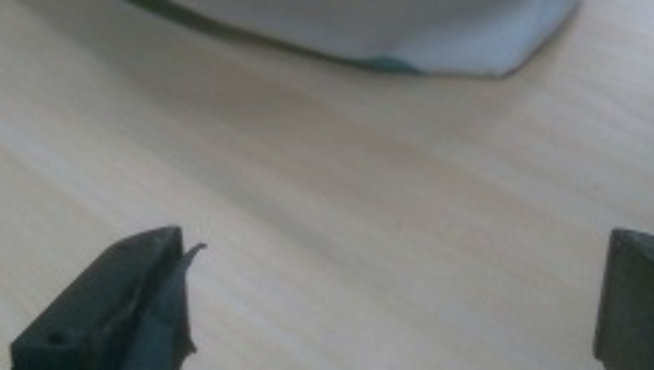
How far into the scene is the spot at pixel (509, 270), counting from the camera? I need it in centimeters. 16.7 cm
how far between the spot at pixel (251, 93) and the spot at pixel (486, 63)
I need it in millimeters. 84 mm
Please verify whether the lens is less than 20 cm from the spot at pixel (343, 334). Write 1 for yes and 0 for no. 1
